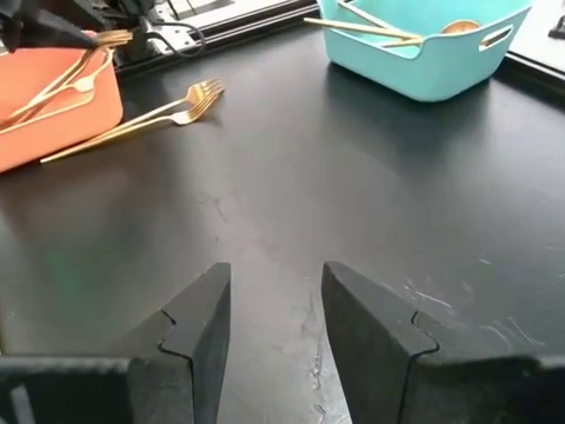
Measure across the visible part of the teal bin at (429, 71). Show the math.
True span ≈ 19.2 cm
Edges: (326, 50), (506, 50)
Span in pixels = 506 − 326 = 180 px
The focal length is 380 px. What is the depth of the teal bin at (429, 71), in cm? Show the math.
Distance = focal length × true span ÷ span in pixels = 380 × 19.2 ÷ 180 = 40.5 cm
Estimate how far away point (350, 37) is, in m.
0.44
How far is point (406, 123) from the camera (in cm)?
39.8
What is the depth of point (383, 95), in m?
0.44
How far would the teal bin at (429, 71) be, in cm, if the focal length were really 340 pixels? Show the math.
Distance = focal length × true span ÷ span in pixels = 340 × 19.2 ÷ 180 = 36.3 cm
